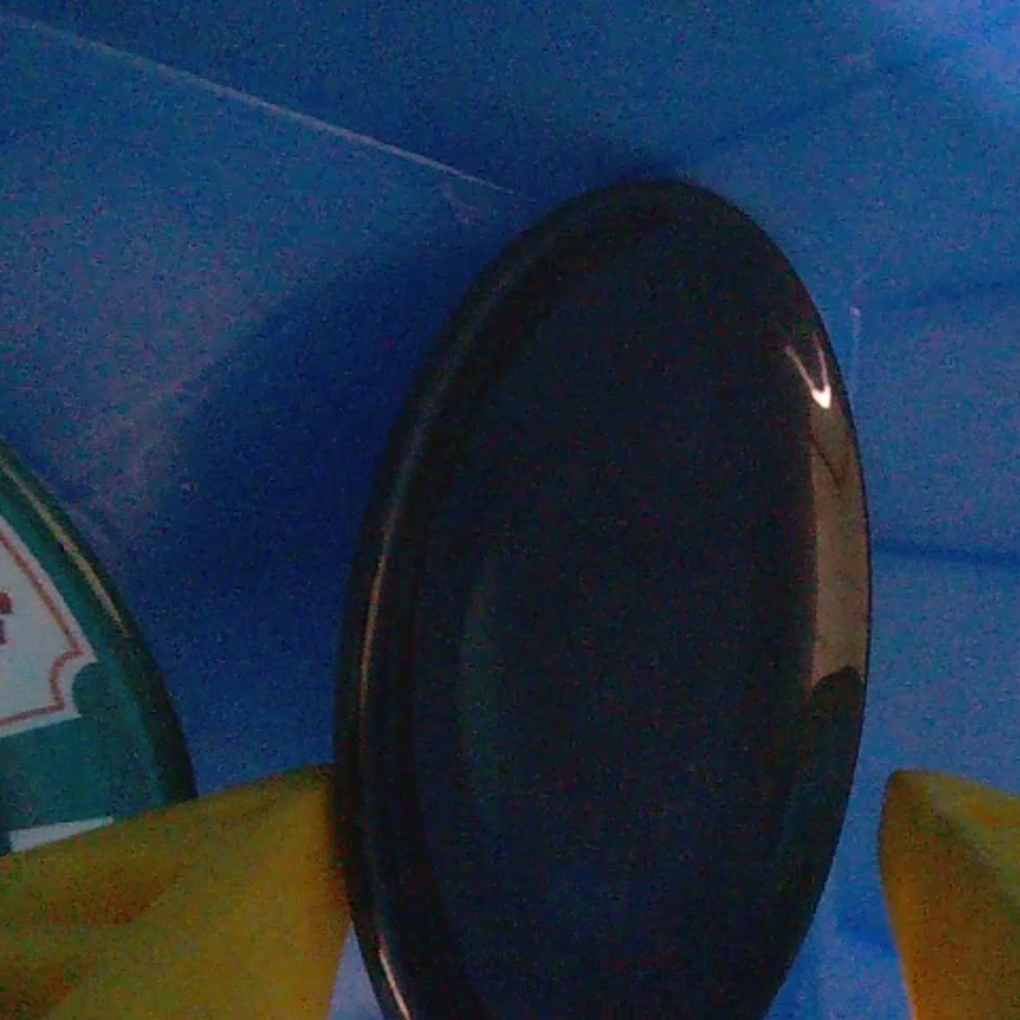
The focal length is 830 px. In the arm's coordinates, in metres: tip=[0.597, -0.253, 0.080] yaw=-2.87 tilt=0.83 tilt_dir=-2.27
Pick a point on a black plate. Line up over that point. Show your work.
Black plate: at (604, 642)
Going straight down, the gripper lands at: (483, 749)
Gap right in the picture ≈ 0.024 m
Gap up in the picture ≈ 0.011 m
Picture right, in the arm's axes = (cos(yaw), sin(yaw)) = (cos(-2.87), sin(-2.87)) = (-0.963, -0.268)
Picture up, in the arm's axes = (-sin(yaw), cos(yaw)) = (0.268, -0.963)
Move = gap right × picture right + gap up × picture up = 0.024 × (-0.963, -0.268) + 0.011 × (0.268, -0.963) = (-0.020, -0.017) m
Goal = tip + move = (0.597, -0.253) + (-0.020, -0.017) = (0.577, -0.270) m
Length of the move = √((-0.020)² + (-0.017)²) = 0.026 m
Lined up before moving (within 0.02 m)? 0.026 ≥ 0.02, so no
